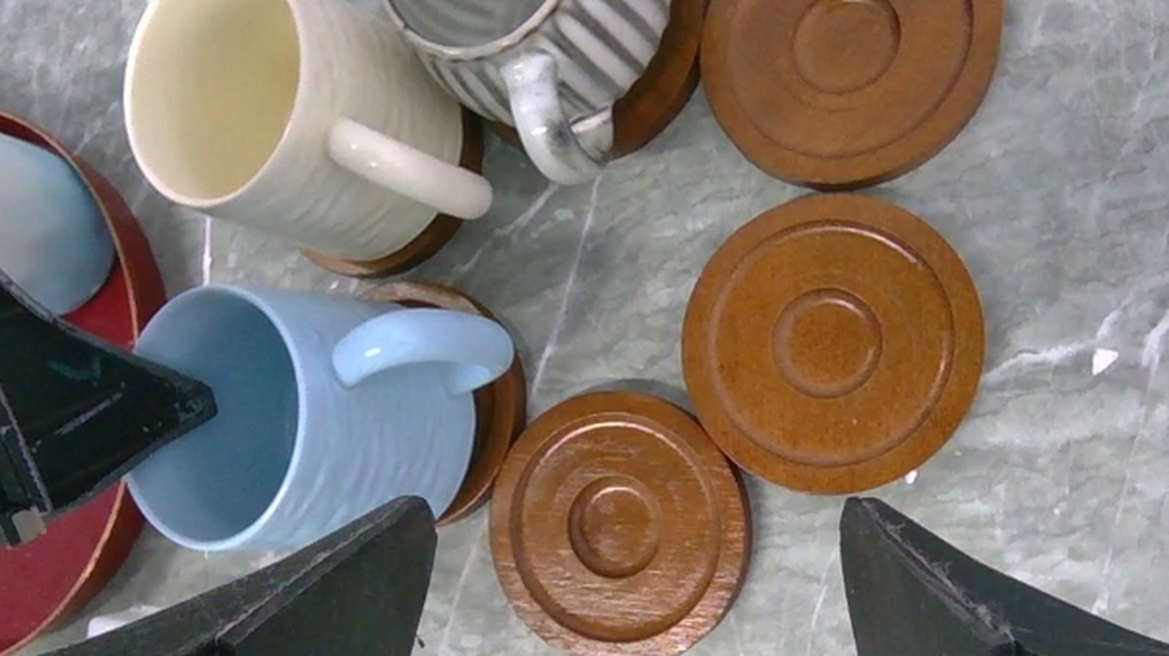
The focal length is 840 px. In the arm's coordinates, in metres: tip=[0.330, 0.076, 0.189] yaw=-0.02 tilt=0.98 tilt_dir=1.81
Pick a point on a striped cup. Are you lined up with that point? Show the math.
Striped cup: pixel (535, 24)
Going straight down, the gripper lands at: (814, 487)
Gap right in the image ≈ -0.073 m
Gap up in the image ≈ 0.148 m
Image right, in the arm's axes = (cos(yaw), sin(yaw)) = (cos(-0.02), sin(-0.02)) = (1.000, -0.020)
Image up, in the arm's axes = (-sin(yaw), cos(yaw)) = (0.020, 1.000)
Move = gap right × image right + gap up × image up = -0.073 × (1.000, -0.020) + 0.148 × (0.020, 1.000) = (-0.070, 0.149) m
Target = tip + move = (0.330, 0.076) + (-0.070, 0.149) = (0.260, 0.225) m
Length of the move = √((-0.070)² + 0.149²) = 0.165 m
Lined up (within 0.02 m)? 0.165 ≥ 0.02, so no
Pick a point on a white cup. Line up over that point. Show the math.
White cup: pixel (295, 122)
Going straight down, the gripper lands at: (814, 487)
Gap right in the image ≈ -0.157 m
Gap up in the image ≈ 0.123 m
Image right, in the arm's axes = (cos(yaw), sin(yaw)) = (cos(-0.02), sin(-0.02)) = (1.000, -0.020)
Image up, in the arm's axes = (-sin(yaw), cos(yaw)) = (0.020, 1.000)
Move = gap right × image right + gap up × image up = -0.157 × (1.000, -0.020) + 0.123 × (0.020, 1.000) = (-0.155, 0.126) m
Target = tip + move = (0.330, 0.076) + (-0.155, 0.126) = (0.175, 0.202) m
Length of the move = √((-0.155)² + 0.126²) = 0.200 m
Lined up before the move (within 0.02 m)? 0.200 ≥ 0.02, so no
